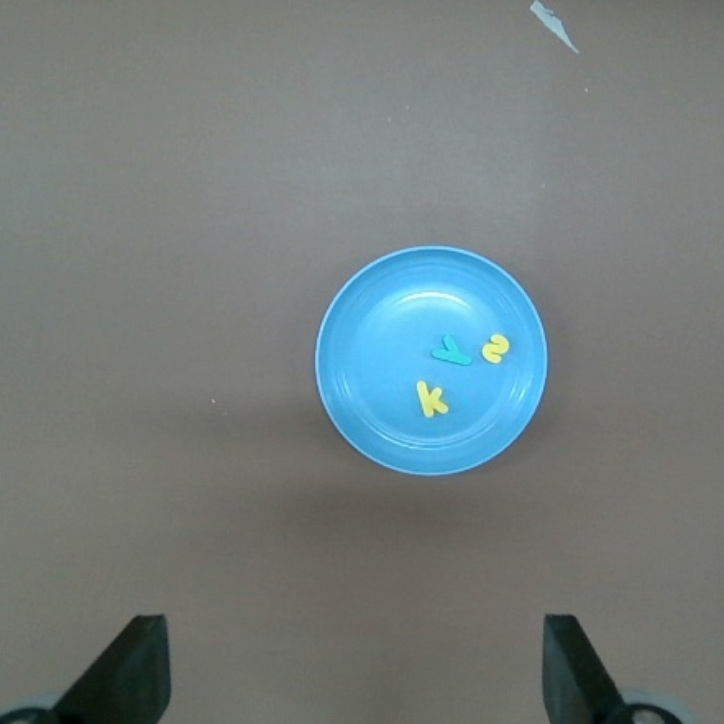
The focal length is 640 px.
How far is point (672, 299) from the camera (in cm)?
56.0
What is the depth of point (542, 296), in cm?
55.9
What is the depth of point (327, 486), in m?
0.58
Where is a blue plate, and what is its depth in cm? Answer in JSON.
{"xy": [430, 343], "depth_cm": 55.9}
